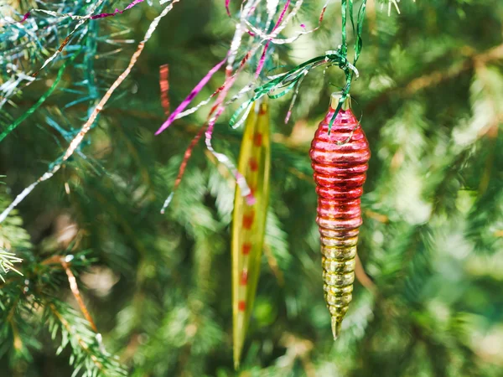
the pink tinsel strand seen at 190,96 grip opening = 0.1 inches
depth at the green glass icicle ornament seen at 250,219 = 13.6 inches
the green glass icicle ornament seen at 250,219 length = 5.0 inches
the green glass icicle ornament seen at 250,219 physical width = 0.6 inches
